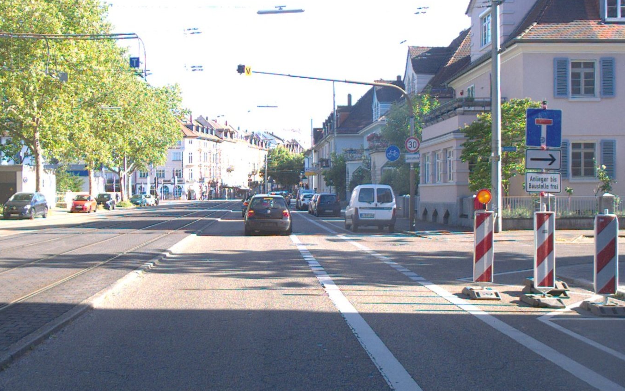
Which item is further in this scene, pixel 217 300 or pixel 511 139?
pixel 511 139

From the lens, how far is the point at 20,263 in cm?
1485

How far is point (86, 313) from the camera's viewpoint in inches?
362

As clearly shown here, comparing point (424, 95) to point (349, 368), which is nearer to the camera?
point (349, 368)

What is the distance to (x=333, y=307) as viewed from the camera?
1003 centimetres

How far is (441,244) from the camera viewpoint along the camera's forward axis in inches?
877

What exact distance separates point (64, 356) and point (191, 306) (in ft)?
10.1

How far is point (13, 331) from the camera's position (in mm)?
7451

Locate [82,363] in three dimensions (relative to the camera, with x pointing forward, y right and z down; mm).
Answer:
(6644, -2073, 1437)

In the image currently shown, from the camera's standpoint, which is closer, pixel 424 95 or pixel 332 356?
pixel 332 356

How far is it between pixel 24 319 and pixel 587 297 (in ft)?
25.8

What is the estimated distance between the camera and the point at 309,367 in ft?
21.9

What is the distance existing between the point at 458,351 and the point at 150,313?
399 cm

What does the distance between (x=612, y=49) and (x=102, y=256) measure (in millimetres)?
22530

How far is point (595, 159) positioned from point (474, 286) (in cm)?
1964

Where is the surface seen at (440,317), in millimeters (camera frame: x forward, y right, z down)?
(9401, 1592, 1449)

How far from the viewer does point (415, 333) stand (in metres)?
8.31

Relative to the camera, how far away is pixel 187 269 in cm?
1461

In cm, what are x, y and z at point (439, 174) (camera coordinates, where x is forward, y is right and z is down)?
(3538, 596, -94)

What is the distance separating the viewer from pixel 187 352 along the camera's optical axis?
7.15 meters

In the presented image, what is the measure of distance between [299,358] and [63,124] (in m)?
55.3

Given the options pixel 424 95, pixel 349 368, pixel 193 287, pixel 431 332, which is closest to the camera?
pixel 349 368

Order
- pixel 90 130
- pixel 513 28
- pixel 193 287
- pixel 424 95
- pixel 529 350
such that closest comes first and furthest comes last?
1. pixel 529 350
2. pixel 193 287
3. pixel 513 28
4. pixel 424 95
5. pixel 90 130
